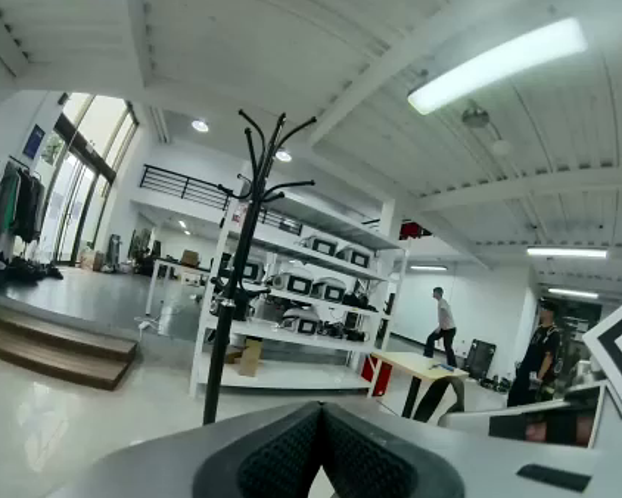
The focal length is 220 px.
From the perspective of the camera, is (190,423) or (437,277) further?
(437,277)

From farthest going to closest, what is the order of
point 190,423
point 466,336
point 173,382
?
point 466,336
point 173,382
point 190,423

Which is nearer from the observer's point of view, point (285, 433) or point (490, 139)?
point (285, 433)

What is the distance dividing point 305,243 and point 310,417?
83.95 inches

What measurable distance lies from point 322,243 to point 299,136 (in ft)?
4.443

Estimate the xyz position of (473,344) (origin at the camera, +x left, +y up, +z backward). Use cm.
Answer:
(-390.7, -209.7, -422.4)

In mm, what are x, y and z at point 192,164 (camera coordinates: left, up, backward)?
(3642, 2751, -6514)

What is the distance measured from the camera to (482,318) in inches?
171.22

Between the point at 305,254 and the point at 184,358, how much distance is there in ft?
5.372

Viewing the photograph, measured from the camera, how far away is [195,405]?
129.4cm

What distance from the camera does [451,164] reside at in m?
2.379

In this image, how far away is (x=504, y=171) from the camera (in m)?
2.047

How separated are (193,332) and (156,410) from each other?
1217 millimetres

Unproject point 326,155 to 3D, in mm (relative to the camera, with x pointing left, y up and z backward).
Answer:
(-183, 1144, -2695)

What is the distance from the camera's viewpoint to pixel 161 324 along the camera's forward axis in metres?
2.188

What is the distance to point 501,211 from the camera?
110.14 inches

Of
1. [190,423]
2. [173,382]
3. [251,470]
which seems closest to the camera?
[251,470]

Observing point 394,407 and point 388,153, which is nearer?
point 394,407

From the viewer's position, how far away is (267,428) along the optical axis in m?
0.067

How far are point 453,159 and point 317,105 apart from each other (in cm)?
159.9

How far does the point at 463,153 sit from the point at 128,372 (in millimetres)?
3902

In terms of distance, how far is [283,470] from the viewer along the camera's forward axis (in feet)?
0.194

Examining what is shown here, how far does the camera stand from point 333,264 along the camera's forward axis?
7.316 ft
